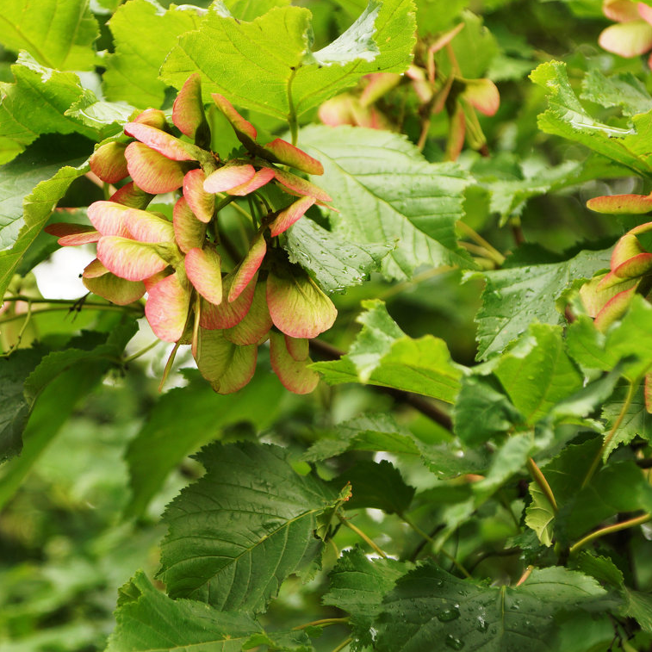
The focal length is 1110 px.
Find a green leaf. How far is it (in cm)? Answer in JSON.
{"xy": [292, 56], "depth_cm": 28.9}
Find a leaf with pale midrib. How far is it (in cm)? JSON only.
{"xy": [241, 527], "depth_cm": 33.9}
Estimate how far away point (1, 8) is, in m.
0.343
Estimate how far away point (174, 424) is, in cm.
45.5
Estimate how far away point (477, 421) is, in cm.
25.8
